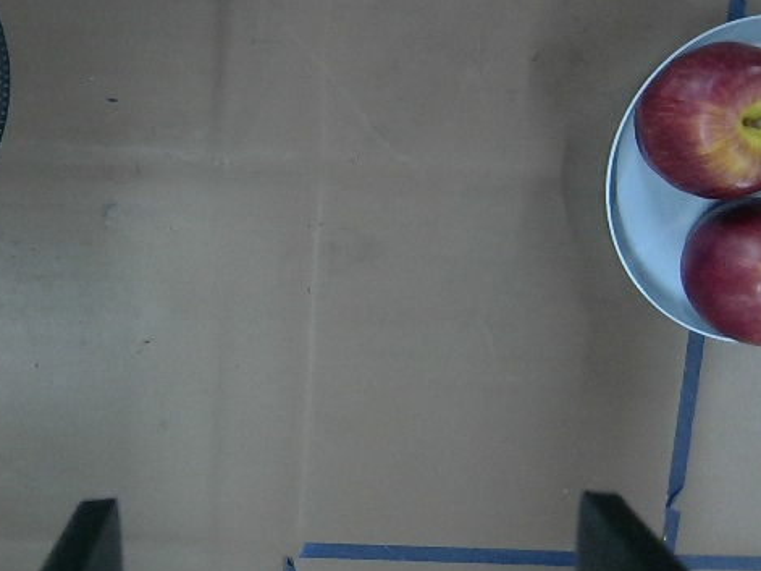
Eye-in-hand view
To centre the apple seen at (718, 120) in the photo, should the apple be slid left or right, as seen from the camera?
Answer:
Left.
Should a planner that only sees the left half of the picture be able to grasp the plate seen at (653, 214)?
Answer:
No.
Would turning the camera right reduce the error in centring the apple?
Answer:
Yes.
